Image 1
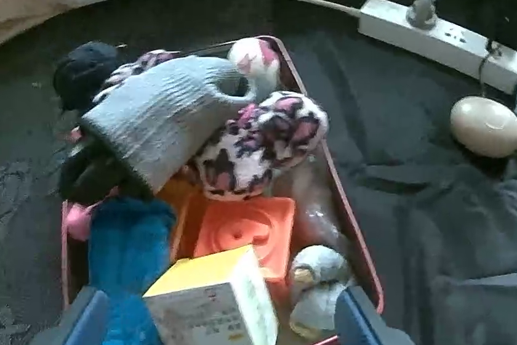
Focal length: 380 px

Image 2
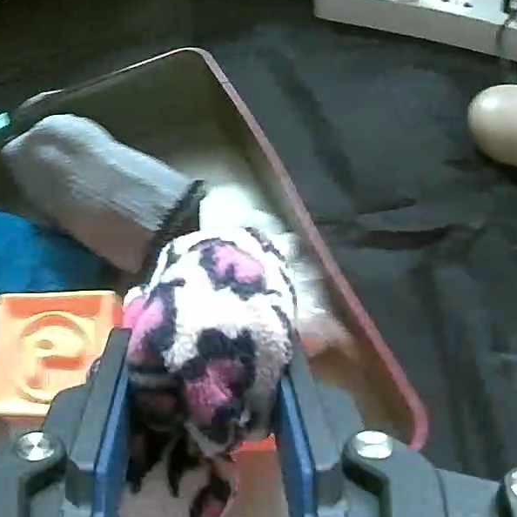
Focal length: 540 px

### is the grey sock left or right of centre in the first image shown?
left

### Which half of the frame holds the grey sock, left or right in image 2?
left

